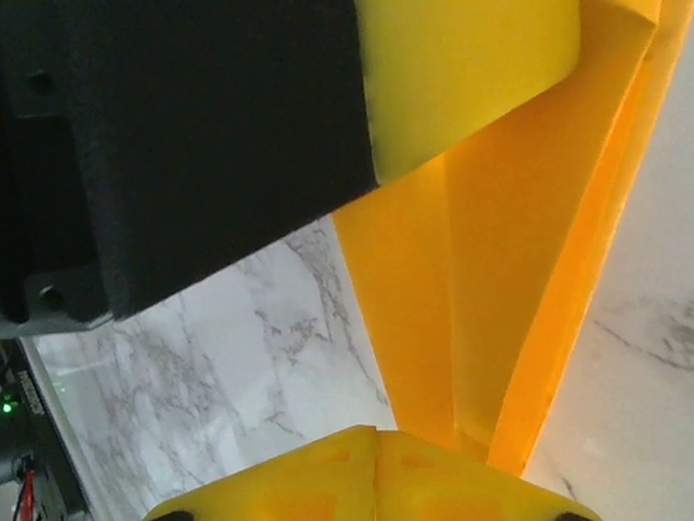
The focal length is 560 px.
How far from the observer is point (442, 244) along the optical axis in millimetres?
97

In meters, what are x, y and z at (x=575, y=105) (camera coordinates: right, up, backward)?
(0.032, 0.022, -0.075)

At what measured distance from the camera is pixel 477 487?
71 millimetres

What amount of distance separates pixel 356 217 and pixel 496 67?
0.155 ft

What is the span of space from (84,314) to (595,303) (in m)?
0.07

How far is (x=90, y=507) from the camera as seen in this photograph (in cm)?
33.8

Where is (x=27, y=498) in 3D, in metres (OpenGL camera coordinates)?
(-0.214, -0.160, -0.387)

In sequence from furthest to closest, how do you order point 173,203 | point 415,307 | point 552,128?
point 415,307 > point 552,128 > point 173,203

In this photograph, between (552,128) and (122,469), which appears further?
(122,469)

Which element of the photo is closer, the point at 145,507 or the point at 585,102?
the point at 585,102

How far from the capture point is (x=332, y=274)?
0.429 feet

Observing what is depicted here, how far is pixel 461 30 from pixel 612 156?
0.03 metres

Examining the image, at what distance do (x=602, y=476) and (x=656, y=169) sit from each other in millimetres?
48

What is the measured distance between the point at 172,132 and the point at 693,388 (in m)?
0.07

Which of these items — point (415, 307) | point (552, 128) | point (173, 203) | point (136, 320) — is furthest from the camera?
point (136, 320)

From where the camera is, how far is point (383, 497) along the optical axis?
6.8cm

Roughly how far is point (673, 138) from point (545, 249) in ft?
0.08

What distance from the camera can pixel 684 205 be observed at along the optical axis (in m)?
0.07

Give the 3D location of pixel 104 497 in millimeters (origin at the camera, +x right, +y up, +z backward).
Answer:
(-130, -127, -309)

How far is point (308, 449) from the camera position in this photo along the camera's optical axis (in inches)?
3.23

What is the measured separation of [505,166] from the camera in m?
0.09

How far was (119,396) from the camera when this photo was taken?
0.860 feet

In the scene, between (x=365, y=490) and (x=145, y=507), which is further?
(x=145, y=507)
